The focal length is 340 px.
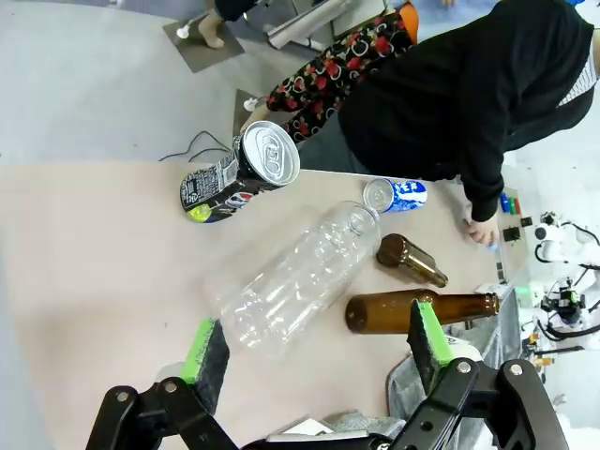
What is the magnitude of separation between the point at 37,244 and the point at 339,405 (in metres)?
0.38

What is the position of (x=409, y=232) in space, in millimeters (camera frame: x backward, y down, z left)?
(-590, 3, -196)

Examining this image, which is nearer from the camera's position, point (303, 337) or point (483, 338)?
point (303, 337)

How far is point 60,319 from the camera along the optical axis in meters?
0.21

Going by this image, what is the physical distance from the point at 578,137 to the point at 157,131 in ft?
11.28

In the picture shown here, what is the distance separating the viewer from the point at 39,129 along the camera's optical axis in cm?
88.1

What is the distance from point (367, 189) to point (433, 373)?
1.412ft

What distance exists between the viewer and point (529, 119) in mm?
591

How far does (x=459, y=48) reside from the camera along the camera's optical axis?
22.73 inches

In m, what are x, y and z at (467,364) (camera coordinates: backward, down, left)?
(-0.089, 0.040, -0.050)

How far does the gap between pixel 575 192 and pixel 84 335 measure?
3585 mm

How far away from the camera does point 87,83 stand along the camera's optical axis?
102.3cm

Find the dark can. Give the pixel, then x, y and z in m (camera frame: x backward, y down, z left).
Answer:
(239, 172), at (-0.243, -0.042, 0.044)

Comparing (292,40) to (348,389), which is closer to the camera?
(348,389)

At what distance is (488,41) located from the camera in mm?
500

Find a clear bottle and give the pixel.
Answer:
[295,276]

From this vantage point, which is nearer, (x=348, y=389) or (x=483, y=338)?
(x=348, y=389)

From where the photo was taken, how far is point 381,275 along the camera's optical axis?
0.50m

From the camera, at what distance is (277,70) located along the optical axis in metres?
1.78
